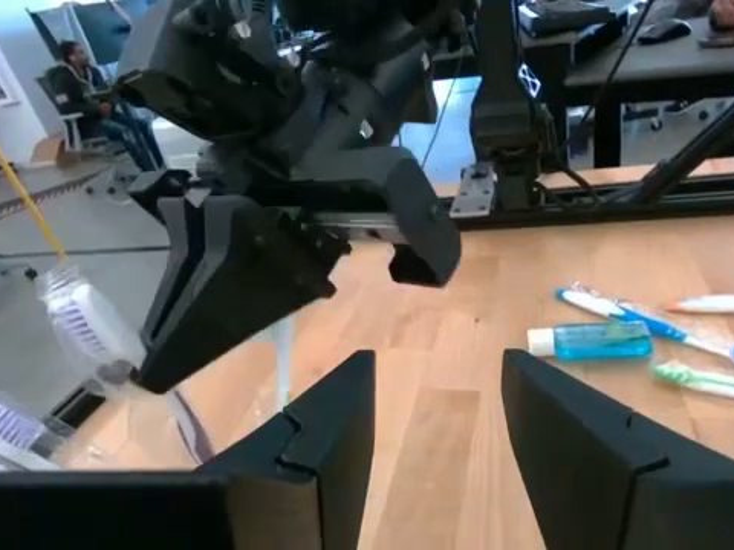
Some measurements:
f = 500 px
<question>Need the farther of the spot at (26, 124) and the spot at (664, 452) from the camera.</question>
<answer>The farther one is the spot at (26, 124).</answer>
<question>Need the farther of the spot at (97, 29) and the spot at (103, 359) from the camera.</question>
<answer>The farther one is the spot at (97, 29).</answer>
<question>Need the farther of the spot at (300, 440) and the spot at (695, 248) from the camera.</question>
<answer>The farther one is the spot at (695, 248).</answer>
